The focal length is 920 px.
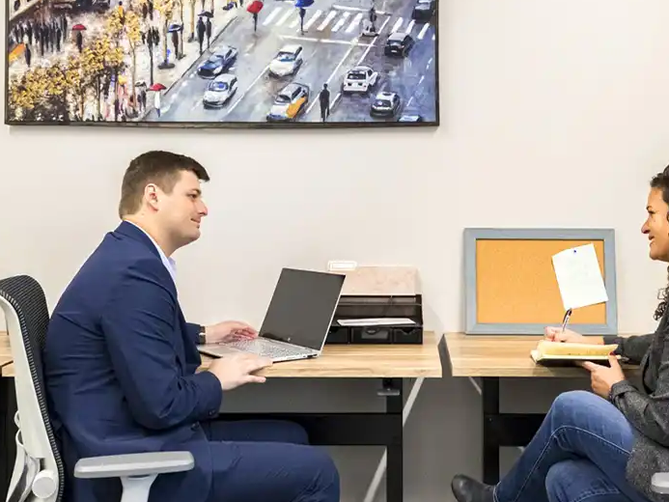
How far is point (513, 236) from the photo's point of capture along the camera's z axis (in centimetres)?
309

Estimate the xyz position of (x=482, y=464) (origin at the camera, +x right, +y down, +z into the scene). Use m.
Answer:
(0.50, 0.71, 3.10)

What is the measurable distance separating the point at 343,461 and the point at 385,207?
0.89 meters

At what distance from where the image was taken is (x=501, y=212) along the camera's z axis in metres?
3.12

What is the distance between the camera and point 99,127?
3175 millimetres

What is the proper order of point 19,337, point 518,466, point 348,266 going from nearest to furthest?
1. point 19,337
2. point 518,466
3. point 348,266

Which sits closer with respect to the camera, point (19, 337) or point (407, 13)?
point (19, 337)

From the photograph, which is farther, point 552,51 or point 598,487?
point 552,51

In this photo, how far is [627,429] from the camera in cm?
212

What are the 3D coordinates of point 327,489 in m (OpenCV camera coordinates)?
(-0.01, 0.57, 2.25)

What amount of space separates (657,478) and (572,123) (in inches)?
60.6

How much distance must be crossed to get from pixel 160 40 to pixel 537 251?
1471mm

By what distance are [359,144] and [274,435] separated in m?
1.05

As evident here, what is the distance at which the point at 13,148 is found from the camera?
10.5 feet

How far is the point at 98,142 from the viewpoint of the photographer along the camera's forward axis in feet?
10.4

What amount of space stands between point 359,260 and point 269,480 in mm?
1140

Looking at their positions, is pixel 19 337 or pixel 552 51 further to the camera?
pixel 552 51

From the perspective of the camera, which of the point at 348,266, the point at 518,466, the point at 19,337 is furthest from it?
the point at 348,266

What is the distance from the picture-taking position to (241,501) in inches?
85.6

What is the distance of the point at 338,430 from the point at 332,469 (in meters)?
0.53

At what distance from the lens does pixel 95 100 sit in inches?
124

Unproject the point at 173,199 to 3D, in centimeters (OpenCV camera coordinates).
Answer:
(-40, -13, 235)

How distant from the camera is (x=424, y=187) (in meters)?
3.14
